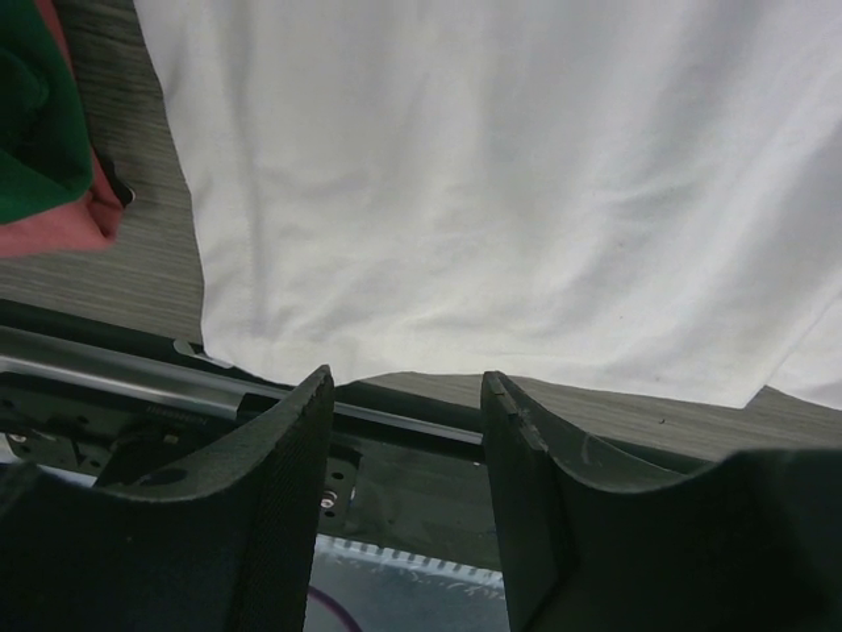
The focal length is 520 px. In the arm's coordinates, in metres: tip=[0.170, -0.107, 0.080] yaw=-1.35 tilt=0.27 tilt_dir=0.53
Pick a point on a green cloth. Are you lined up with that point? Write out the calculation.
Green cloth: at (45, 148)
Spot straight below the gripper: (426, 261)
Gap right in the picture ≈ -0.106 m
Gap up in the picture ≈ 0.056 m
Picture right, in the arm's axes = (cos(yaw), sin(yaw)) = (cos(-1.35), sin(-1.35)) = (0.219, -0.976)
Picture up, in the arm's axes = (-sin(yaw), cos(yaw)) = (0.976, 0.219)
Move = gap right * picture right + gap up * picture up = -0.106 * (0.219, -0.976) + 0.056 * (0.976, 0.219) = (0.031, 0.116) m
Goal = tip + move = (0.170, -0.107) + (0.031, 0.116) = (0.201, 0.009) m
Distance to move = sqrt(0.031^2 + 0.116^2) = 0.120 m
Lined up (within 0.02 m)? 0.120 >= 0.02, so no
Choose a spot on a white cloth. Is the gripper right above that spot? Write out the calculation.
White cloth: at (566, 191)
Spot straight below the gripper: (426, 261)
Gap right in the picture ≈ 0.049 m
Gap up in the picture ≈ 0.033 m
Picture right, in the arm's axes = (cos(yaw), sin(yaw)) = (cos(-1.35), sin(-1.35)) = (0.219, -0.976)
Picture up, in the arm's axes = (-sin(yaw), cos(yaw)) = (0.976, 0.219)
Move = gap right * picture right + gap up * picture up = 0.049 * (0.219, -0.976) + 0.033 * (0.976, 0.219) = (0.043, -0.041) m
Goal = tip + move = (0.170, -0.107) + (0.043, -0.041) = (0.213, -0.148) m
Distance to move = sqrt(0.043^2 + (-0.041)^2) = 0.059 m
Lined up (within 0.02 m)? 0.059 >= 0.02, so no
